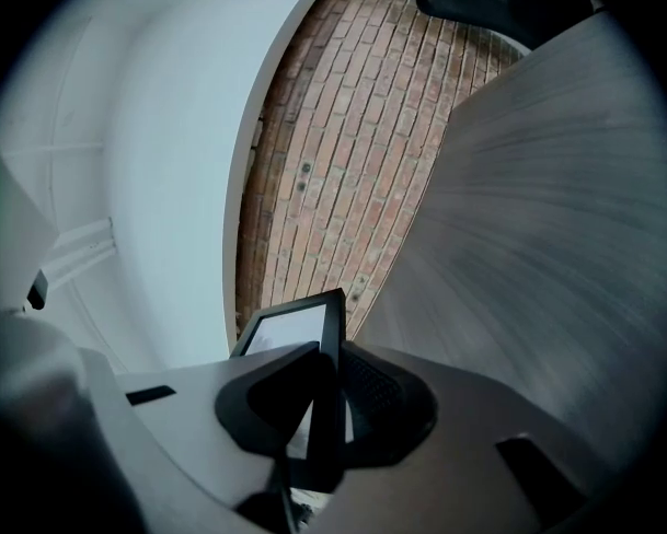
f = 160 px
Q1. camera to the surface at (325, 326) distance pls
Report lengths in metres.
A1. 0.133 m from the camera.

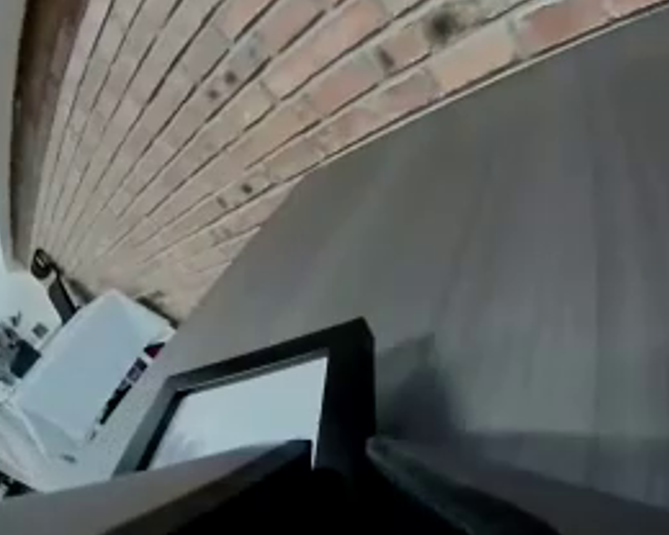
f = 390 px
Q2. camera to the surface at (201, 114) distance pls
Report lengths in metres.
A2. 0.697 m from the camera.

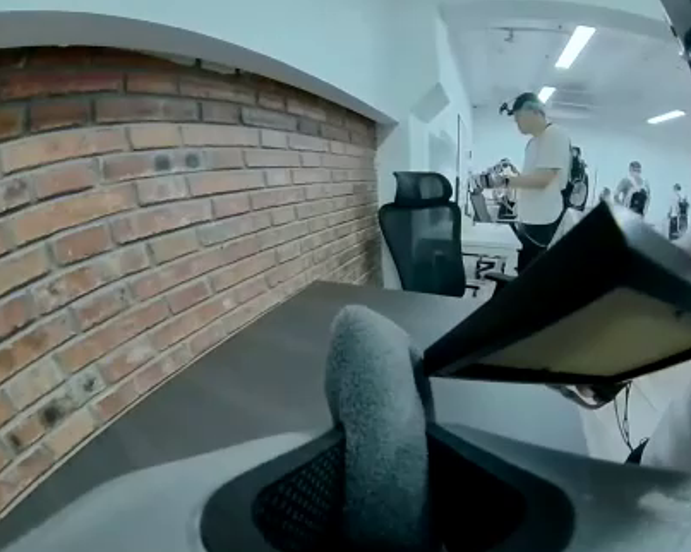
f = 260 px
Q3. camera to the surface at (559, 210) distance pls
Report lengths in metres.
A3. 1.223 m from the camera.

